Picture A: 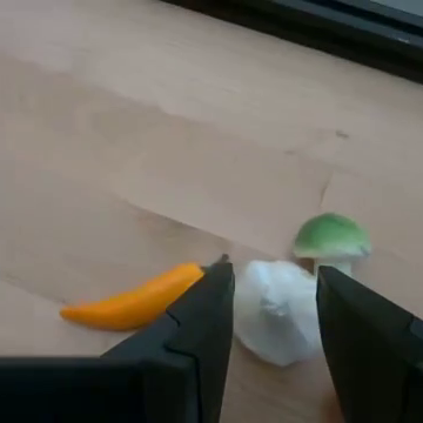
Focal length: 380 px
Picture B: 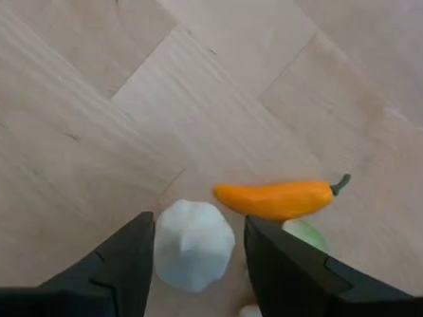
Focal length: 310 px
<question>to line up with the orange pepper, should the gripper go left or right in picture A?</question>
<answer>left</answer>
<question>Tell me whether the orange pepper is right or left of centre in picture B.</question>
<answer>right</answer>
